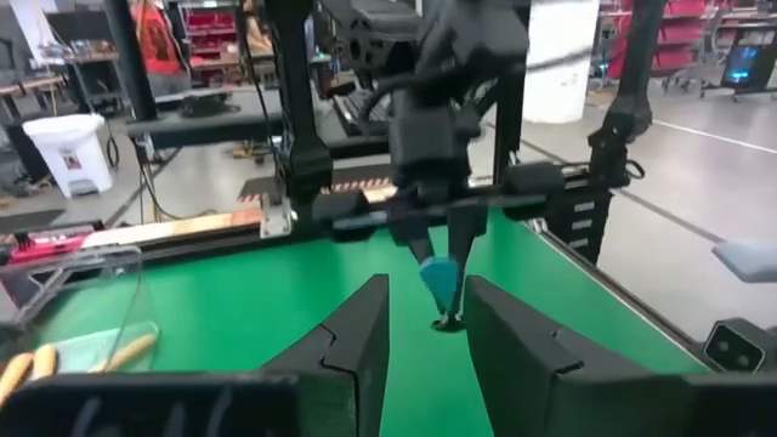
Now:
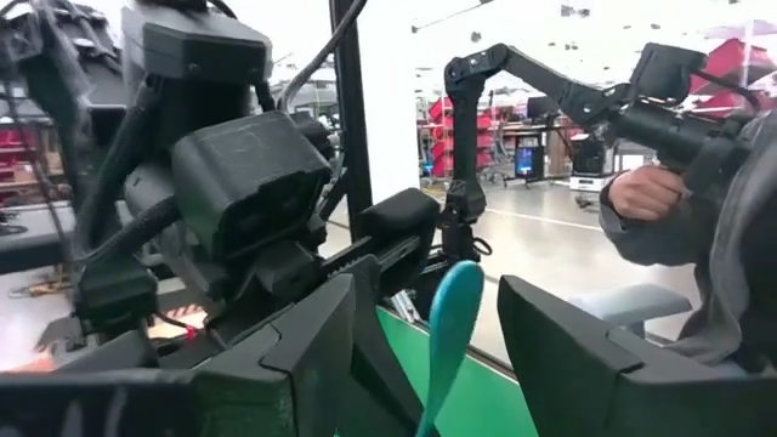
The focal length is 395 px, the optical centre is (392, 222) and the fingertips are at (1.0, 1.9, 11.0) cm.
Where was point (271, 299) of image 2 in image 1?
[421, 202]
